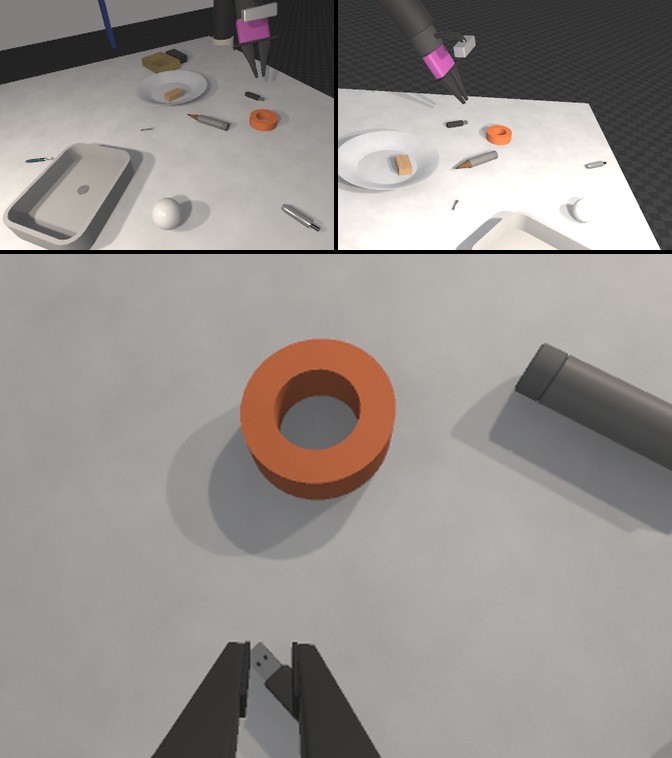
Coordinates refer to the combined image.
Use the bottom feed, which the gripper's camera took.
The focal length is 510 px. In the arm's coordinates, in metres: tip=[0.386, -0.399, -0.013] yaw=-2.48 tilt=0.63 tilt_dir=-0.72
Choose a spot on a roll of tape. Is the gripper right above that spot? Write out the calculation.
Roll of tape: pixel (314, 379)
Spot straight below the gripper: (296, 657)
Gap right in the picture ≈ 0.006 m
Gap up in the picture ≈ 0.106 m
Picture right, in the arm's axes = (cos(yaw), sin(yaw)) = (cos(-2.48), sin(-2.48)) = (-0.789, -0.614)
Picture up, in the arm's axes = (-sin(yaw), cos(yaw)) = (0.614, -0.789)
Move = gap right · picture right + gap up · picture up = 0.006 · (-0.789, -0.614) + 0.106 · (0.614, -0.789) = (0.060, -0.087) m
Goal = tip + move = (0.386, -0.399) + (0.060, -0.087) = (0.446, -0.486) m
Distance to move = √(0.060² + (-0.087)²) = 0.106 m
Lined up (within 0.02 m)? 0.106 ≥ 0.02, so no
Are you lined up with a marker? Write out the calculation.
Marker: pixel (622, 414)
Spot straight below the gripper: (296, 657)
Gap right in the picture ≈ 0.114 m
Gap up in the picture ≈ 0.085 m
Picture right, in the arm's axes = (cos(yaw), sin(yaw)) = (cos(-2.48), sin(-2.48)) = (-0.789, -0.614)
Picture up, in the arm's axes = (-sin(yaw), cos(yaw)) = (0.614, -0.789)
Move = gap right · picture right + gap up · picture up = 0.114 · (-0.789, -0.614) + 0.085 · (0.614, -0.789) = (-0.038, -0.137) m
Goal = tip + move = (0.386, -0.399) + (-0.038, -0.137) = (0.348, -0.536) m
Distance to move = √((-0.038)² + (-0.137)²) = 0.142 m
Lined up (within 0.02 m)? 0.142 ≥ 0.02, so no
